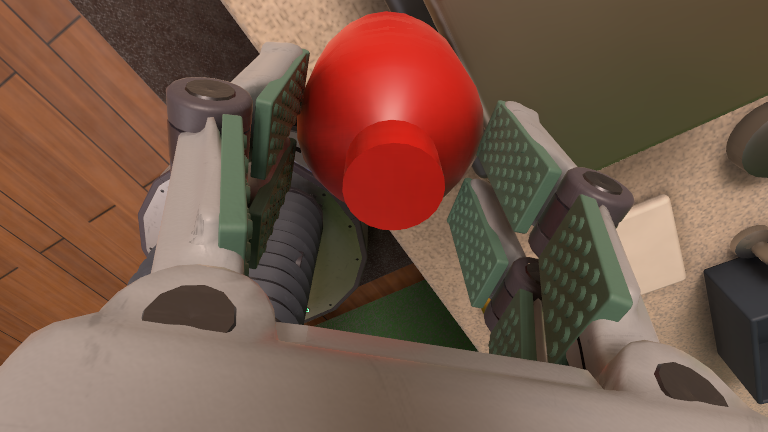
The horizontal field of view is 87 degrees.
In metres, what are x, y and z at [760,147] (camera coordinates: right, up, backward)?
(0.322, 0.059, -0.345)

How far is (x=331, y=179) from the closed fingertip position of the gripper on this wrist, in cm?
1.9

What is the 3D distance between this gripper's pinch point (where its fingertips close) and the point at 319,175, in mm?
24

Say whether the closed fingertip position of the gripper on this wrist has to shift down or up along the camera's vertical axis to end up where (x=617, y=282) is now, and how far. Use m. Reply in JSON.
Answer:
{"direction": "down", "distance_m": 0.026}

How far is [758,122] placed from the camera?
340mm

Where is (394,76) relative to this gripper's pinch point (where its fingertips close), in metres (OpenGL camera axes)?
(0.002, 0.024, 0.014)

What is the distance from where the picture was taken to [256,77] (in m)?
0.092

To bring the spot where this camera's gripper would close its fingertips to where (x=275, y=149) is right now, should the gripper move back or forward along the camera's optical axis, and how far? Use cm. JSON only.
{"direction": "back", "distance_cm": 3.0}

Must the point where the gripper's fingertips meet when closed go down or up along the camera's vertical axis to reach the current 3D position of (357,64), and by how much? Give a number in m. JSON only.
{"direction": "up", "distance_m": 0.029}

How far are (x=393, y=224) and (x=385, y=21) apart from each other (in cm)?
7.2

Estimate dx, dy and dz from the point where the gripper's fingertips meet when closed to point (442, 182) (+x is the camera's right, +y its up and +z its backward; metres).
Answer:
(0.015, -0.006, 0.019)

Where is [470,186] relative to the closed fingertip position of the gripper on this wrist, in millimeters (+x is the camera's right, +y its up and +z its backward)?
(29, -5, -15)

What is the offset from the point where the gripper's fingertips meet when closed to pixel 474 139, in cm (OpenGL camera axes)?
(2.8, 0.9, -0.2)

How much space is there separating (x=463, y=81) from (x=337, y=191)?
5.3 centimetres

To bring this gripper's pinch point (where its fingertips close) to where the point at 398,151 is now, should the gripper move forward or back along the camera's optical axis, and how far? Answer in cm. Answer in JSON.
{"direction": "back", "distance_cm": 2.5}

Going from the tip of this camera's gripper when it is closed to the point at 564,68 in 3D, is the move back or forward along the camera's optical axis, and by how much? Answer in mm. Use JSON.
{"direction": "forward", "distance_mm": 72}

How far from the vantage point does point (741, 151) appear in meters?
0.352

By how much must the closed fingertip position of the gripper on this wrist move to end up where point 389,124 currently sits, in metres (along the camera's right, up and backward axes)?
(0.000, 0.010, 0.017)

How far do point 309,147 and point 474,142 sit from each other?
0.053 m

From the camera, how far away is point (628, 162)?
378 millimetres
